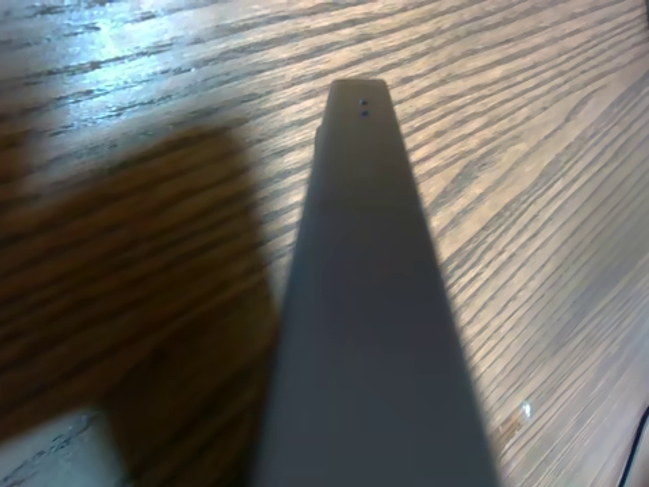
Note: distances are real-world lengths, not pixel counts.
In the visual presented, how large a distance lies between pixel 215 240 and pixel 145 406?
0.04 metres

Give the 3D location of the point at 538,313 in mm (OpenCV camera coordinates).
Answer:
(96, 31, 194)

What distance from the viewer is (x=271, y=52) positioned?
91 millimetres

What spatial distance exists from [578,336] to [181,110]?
23.0 centimetres

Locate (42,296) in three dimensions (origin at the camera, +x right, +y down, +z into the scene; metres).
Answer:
(-0.049, 0.009, 0.077)

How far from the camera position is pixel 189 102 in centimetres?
8.4

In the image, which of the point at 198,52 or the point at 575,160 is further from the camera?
the point at 575,160

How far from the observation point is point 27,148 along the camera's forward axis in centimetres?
7.0

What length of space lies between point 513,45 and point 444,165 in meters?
0.05

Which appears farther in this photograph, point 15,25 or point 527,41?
point 527,41

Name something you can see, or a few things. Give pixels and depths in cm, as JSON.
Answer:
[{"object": "blurred grey wedge", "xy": [356, 100], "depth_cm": 9.2}]

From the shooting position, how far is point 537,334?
0.654ft

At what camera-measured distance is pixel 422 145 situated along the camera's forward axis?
0.407ft

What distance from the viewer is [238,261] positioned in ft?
0.32

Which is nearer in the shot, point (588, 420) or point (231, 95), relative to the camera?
point (231, 95)

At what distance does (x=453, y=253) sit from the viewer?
14.5 cm

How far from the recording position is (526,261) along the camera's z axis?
17.7 cm

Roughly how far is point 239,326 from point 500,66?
4.38 inches
